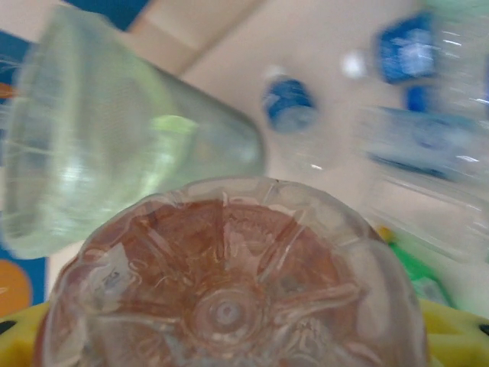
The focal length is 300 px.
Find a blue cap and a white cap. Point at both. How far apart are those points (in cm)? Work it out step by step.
Blue cap: pixel (416, 95), depth ≈ 29.9 cm
White cap: pixel (354, 64), depth ≈ 34.1 cm
Offset across the image ≈ 6.7 cm
Depth offset = 34.1 − 29.9 = 4.2 cm
Total distance = √(offset across the image² + depth offset²) = √(6.7² + 4.2²) = 7.9 cm
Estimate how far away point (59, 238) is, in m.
0.269
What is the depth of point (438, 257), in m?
0.299
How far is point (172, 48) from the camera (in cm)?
62.6
